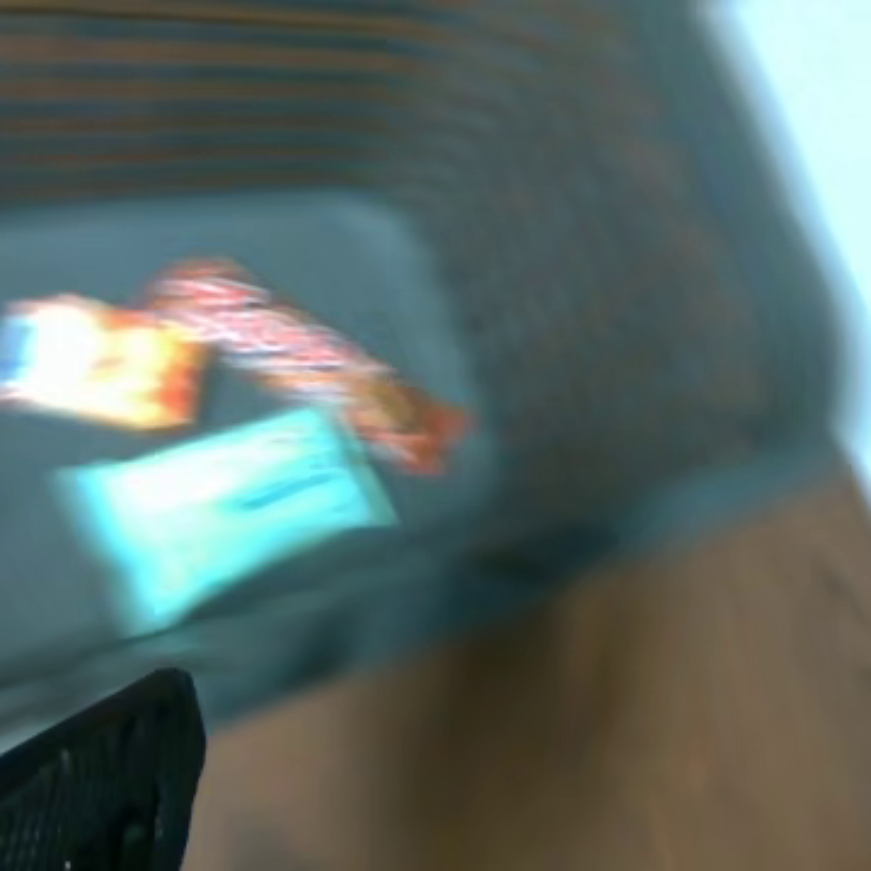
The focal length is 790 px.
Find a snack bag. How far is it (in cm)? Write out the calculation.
Position in the image: (308, 364)
Endpoints: (167, 272), (446, 452)
Size in the image = sqrt((446 - 167)^2 + (452 - 272)^2) = 332 px
Real size ≈ 18.4 cm
Depth = focal length * real size / size in the image = 790 * 18.4 / 332 = 43.8 cm
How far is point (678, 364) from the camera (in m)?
0.378
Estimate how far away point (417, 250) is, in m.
0.506
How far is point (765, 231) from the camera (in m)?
0.330
